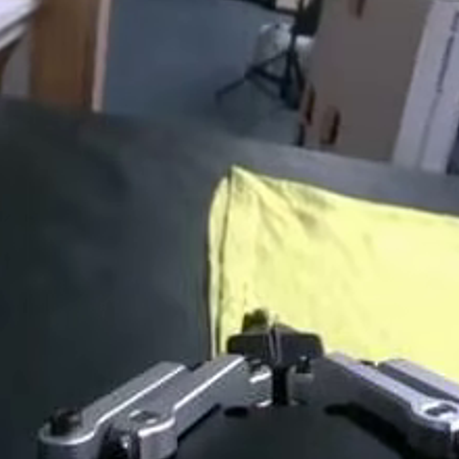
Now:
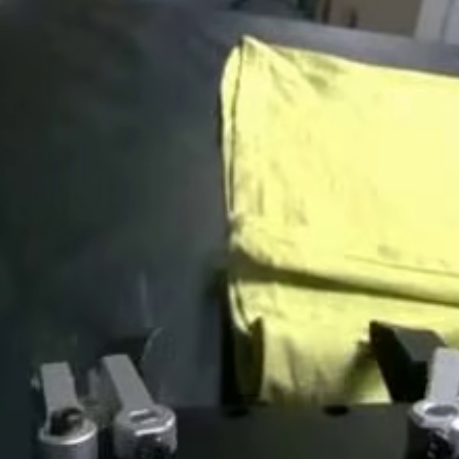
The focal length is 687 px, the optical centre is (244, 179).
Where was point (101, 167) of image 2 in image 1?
[81, 321]
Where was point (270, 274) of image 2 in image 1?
out of view
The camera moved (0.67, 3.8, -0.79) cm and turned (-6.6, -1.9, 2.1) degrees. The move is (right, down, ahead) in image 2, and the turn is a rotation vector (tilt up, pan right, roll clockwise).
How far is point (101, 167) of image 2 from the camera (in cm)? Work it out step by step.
Match in image 1: (81, 321)
Lens distortion: small
Corrected for the turn = (81, 321) rotated by (6.6, 1.9, -2.1) degrees = (111, 245)
Disparity in y = 245 - 167 = 78 px
Pixels from centre = 245 - 179 = 66 px
Depth = (focal length * move down - pixels from centre * move ahead) / disparity = (687 * 3.8 - 66 * (-0.79)) / 78 = (2610.6 - (-52.14)) / 78 = 2662.74 / 78 = 34.1 cm
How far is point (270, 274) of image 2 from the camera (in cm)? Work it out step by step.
Match in image 1: out of view, so can't triangulate
Depth by eye ≈ 26.9 cm
